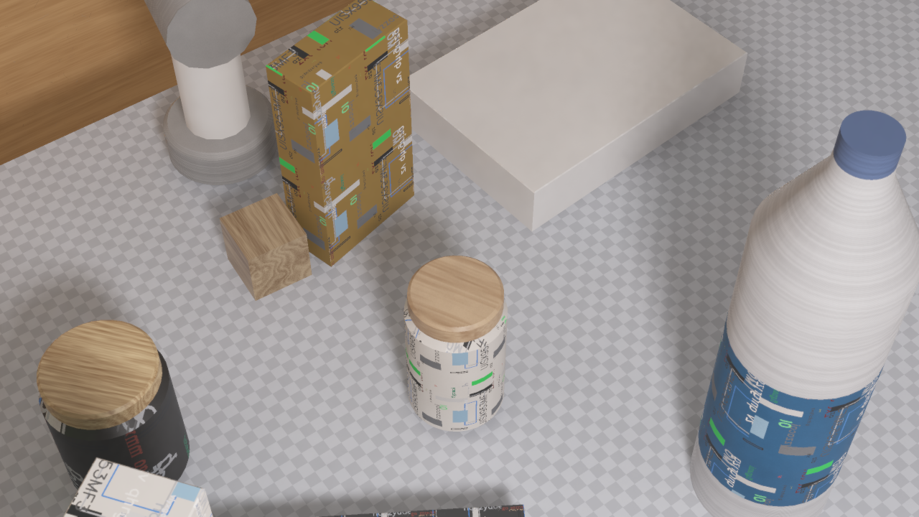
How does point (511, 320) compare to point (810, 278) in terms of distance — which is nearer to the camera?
point (810, 278)

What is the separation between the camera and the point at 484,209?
101.4 centimetres

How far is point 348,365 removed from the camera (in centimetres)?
92.5

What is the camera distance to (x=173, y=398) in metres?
0.82

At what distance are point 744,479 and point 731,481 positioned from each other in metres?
0.01

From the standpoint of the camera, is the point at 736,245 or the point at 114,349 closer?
the point at 114,349

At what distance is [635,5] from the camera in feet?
3.59

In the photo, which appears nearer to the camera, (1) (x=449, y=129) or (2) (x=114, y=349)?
(2) (x=114, y=349)

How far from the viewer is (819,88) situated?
1096 millimetres

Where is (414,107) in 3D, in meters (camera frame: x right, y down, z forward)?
(-0.034, -0.116, 1.043)

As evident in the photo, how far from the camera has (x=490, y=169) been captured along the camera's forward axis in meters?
1.00

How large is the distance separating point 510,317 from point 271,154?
23.3 centimetres

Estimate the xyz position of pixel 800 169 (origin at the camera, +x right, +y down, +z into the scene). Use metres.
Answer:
(0.261, -0.068, 1.040)

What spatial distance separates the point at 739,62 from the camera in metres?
1.06

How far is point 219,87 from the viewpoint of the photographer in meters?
0.97

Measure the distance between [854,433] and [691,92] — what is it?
346 mm

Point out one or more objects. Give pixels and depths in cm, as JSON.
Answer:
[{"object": "jar", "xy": [455, 342], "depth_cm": 81.2}]

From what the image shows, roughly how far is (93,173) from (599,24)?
0.41 metres
